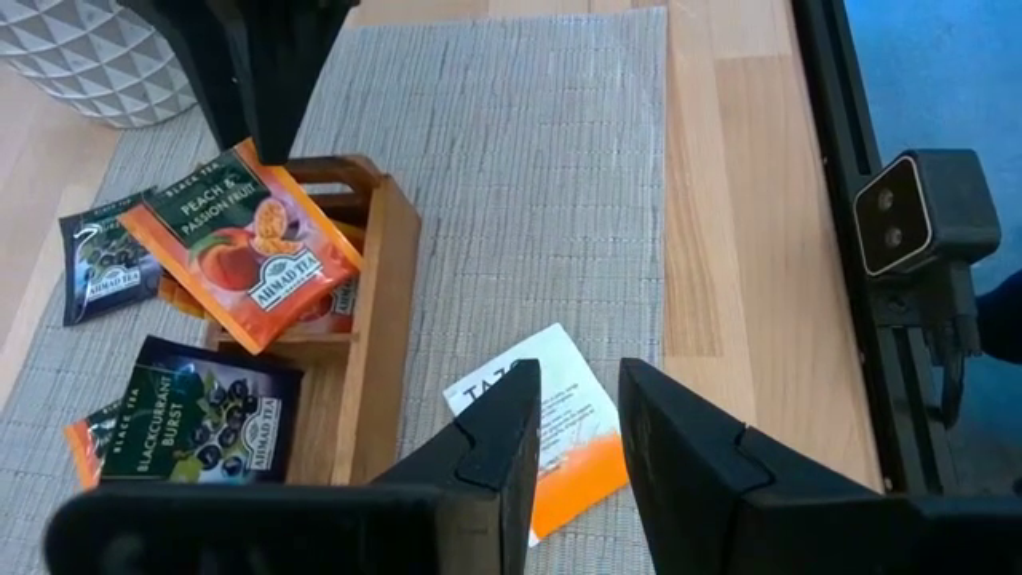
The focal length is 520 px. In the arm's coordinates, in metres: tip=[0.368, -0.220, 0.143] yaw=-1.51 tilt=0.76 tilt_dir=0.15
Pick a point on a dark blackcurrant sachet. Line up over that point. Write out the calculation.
Dark blackcurrant sachet: at (203, 432)
Spot straight below the gripper: (564, 455)
Gap right in the image ≈ -0.150 m
Gap up in the image ≈ 0.006 m
Image right, in the arm's axes = (cos(yaw), sin(yaw)) = (cos(-1.51), sin(-1.51)) = (0.061, -0.998)
Image up, in the arm's axes = (-sin(yaw), cos(yaw)) = (0.998, 0.061)
Move = gap right × image right + gap up × image up = -0.150 × (0.061, -0.998) + 0.006 × (0.998, 0.061) = (-0.003, 0.150) m
Target = tip + move = (0.368, -0.220) + (-0.003, 0.150) = (0.365, -0.070) m
Length of the move = √((-0.003)² + 0.150²) = 0.150 m
Lined up before moving (within 0.02 m)? 0.150 ≥ 0.02, so no
